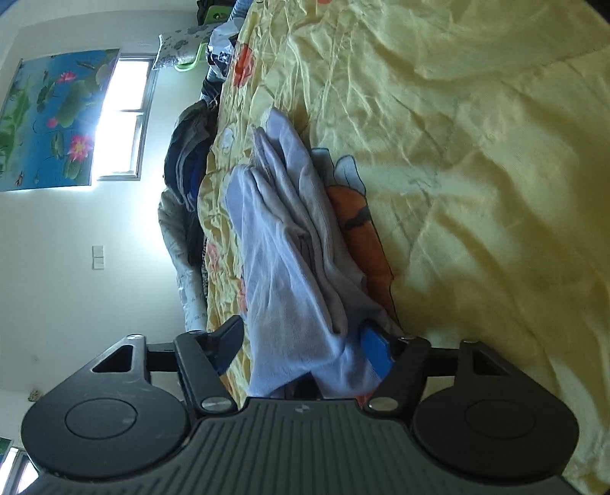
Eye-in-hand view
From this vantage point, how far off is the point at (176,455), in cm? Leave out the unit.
4
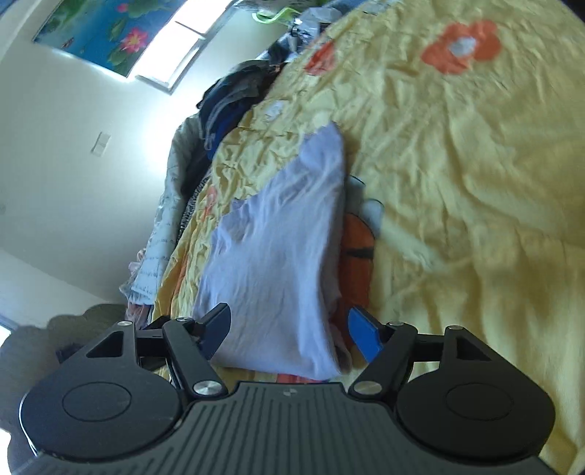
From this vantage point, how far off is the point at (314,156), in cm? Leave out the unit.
29
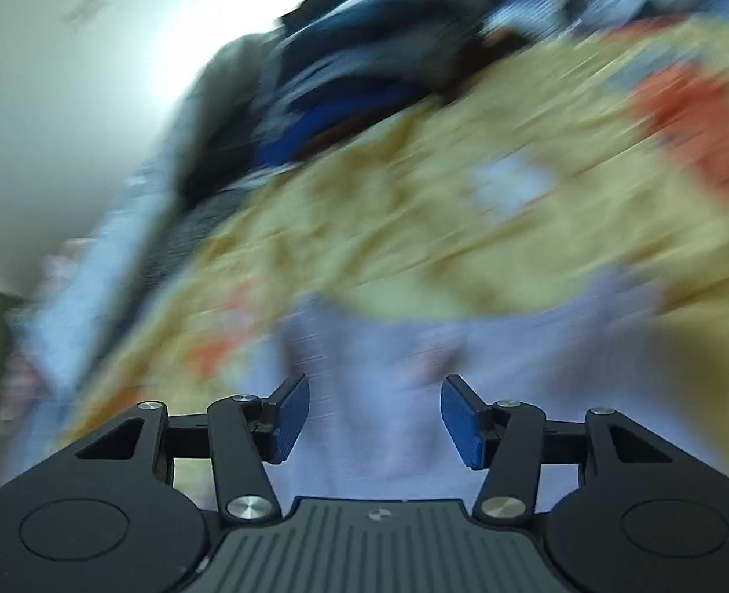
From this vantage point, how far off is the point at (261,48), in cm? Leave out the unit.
78
